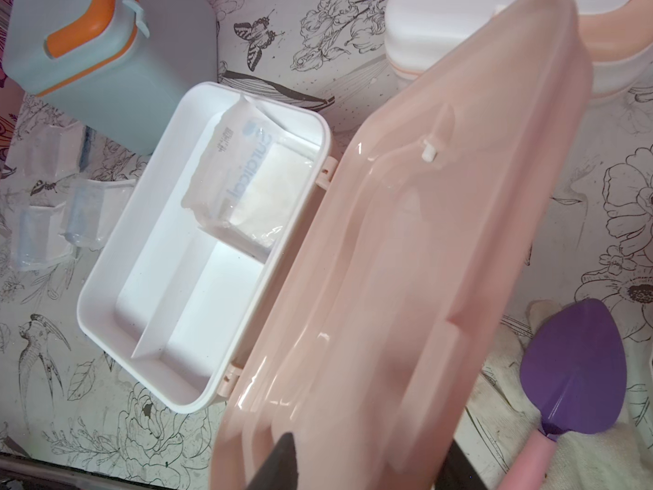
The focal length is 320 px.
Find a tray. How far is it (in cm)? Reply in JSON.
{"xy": [109, 269], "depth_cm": 26.4}
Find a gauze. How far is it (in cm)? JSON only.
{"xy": [249, 192], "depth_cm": 24.6}
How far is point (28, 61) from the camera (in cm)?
31.8
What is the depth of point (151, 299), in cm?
26.7
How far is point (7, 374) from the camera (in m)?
0.460
